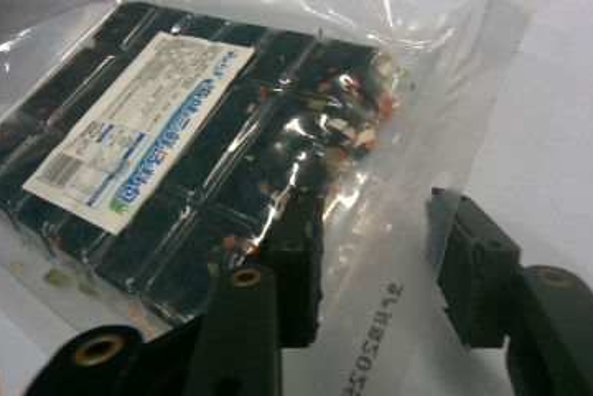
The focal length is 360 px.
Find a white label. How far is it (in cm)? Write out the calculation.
Location: (102, 172)
Edge pixels: (70, 211), (210, 42)
Span in the image = sqrt((210 - 70)^2 + (211 - 42)^2) = 219 px
Real span: about 9.3 cm
Depth = focal length * real span / span in the image = 360 * 9.3 / 219 = 15.3 cm
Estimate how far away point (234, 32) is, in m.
0.167
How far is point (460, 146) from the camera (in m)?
0.138
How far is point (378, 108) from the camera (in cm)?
13.8
